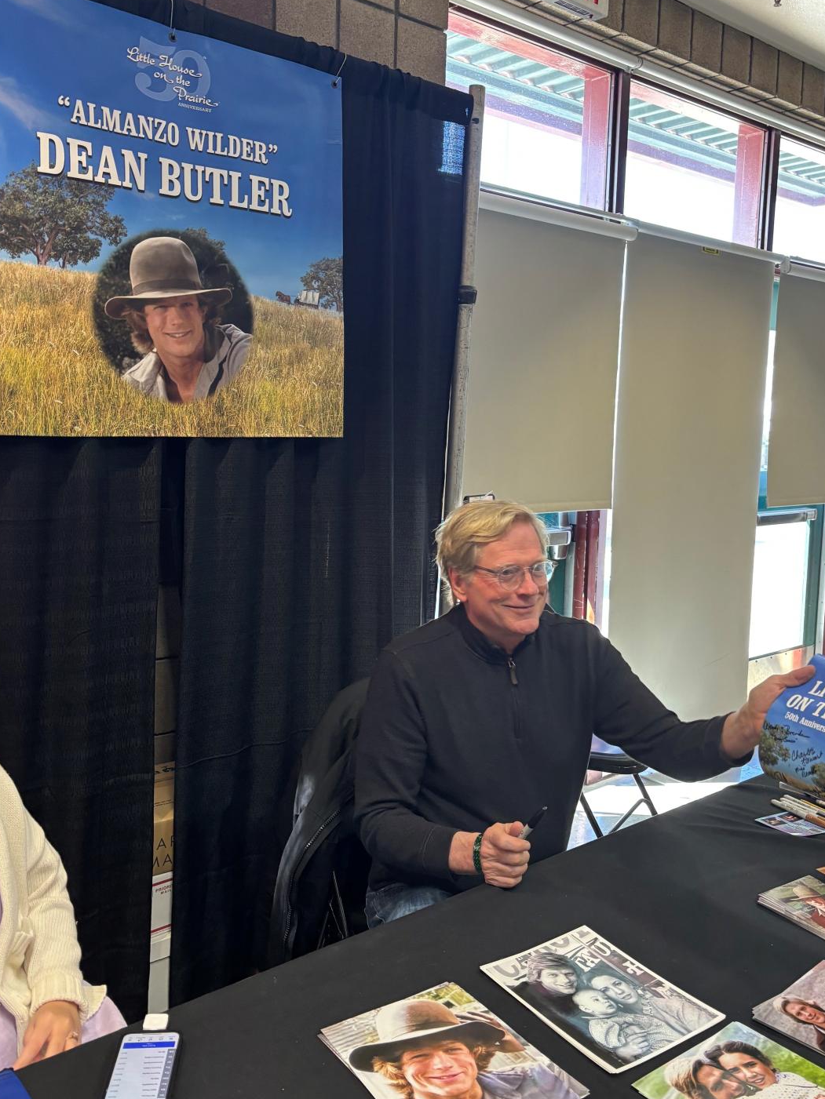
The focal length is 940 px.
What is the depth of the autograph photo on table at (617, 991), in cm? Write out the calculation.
Edge pixels: (482, 967), (724, 1018)
Actual size ≈ 29.9 cm
Apparent size = √((724 - 482)² + (1018 - 967)²) = 247 px
Distance from the camera = focal length × actual size / apparent size = 940 × 29.9 / 247 = 113.8 cm
